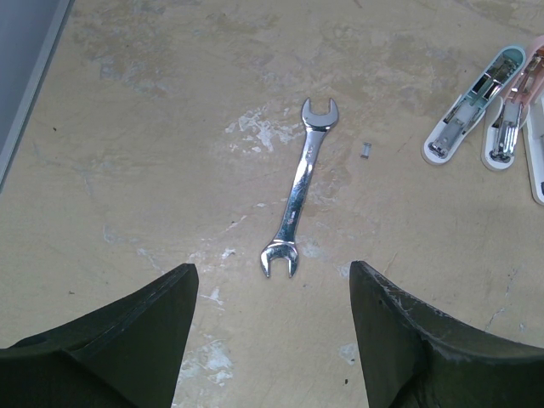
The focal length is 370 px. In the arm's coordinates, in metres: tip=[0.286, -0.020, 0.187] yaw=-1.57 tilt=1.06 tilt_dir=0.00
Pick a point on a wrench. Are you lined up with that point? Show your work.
Wrench: pixel (280, 248)
Where the gripper would land if it went straight down: (281, 281)
Error right in the image ≈ -0.001 m
Error up in the image ≈ 0.029 m
Image right, in the arm's axes = (cos(yaw), sin(yaw)) = (cos(-1.57), sin(-1.57)) = (0.001, -1.000)
Image up, in the arm's axes = (-sin(yaw), cos(yaw)) = (1.000, 0.001)
Move = error right * image right + error up * image up = -0.001 * (0.001, -1.000) + 0.029 * (1.000, 0.001) = (0.029, 0.001) m
Target = tip + move = (0.286, -0.020) + (0.029, 0.001) = (0.315, -0.019) m
Distance to move = sqrt(0.029^2 + 0.001^2) = 0.029 m
Lined up (within 0.02 m)? 0.029 >= 0.02, so no
